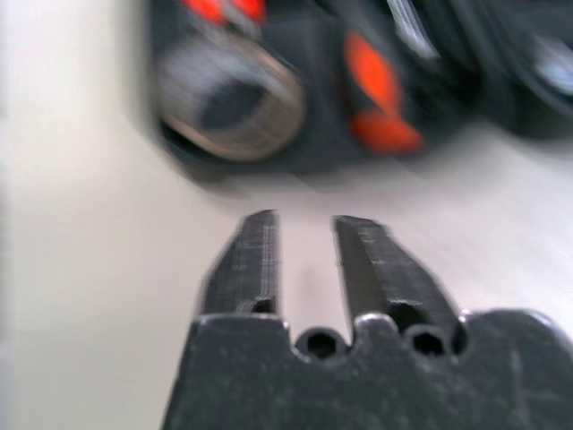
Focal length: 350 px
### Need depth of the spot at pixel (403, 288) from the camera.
I'd say 67 mm.

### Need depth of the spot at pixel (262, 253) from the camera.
I'd say 75 mm.

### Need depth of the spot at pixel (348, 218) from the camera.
I'd say 104 mm.

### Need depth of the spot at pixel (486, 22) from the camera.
I'd say 132 mm.

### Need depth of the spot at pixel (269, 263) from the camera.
I'd say 72 mm.

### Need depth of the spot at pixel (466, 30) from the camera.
I'd say 131 mm.

